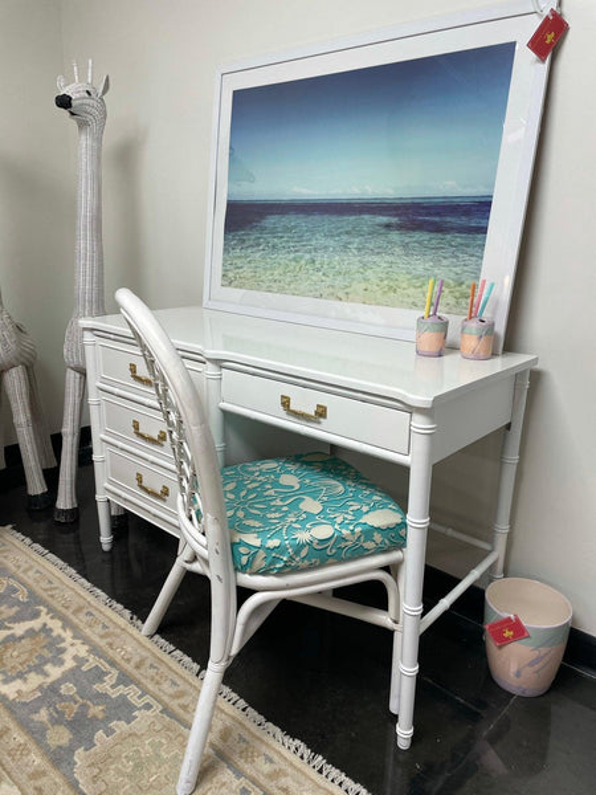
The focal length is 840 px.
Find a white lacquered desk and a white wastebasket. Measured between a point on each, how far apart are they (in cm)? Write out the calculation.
White lacquered desk: pixel (311, 407), depth ≈ 191.7 cm
White wastebasket: pixel (541, 627), depth ≈ 199.3 cm
Offset across the image ≈ 75.7 cm
Depth offset = 199.3 - 191.7 = 7.6 cm
Total distance = √(offset across the image² + depth offset²) = √(75.7² + 7.6²) = 76.1 cm
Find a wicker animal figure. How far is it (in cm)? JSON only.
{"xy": [86, 268], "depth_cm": 279.5}
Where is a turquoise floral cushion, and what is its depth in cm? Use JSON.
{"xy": [306, 514], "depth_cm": 186.5}
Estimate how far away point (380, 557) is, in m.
1.863
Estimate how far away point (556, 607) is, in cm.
214.1
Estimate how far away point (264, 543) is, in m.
1.763
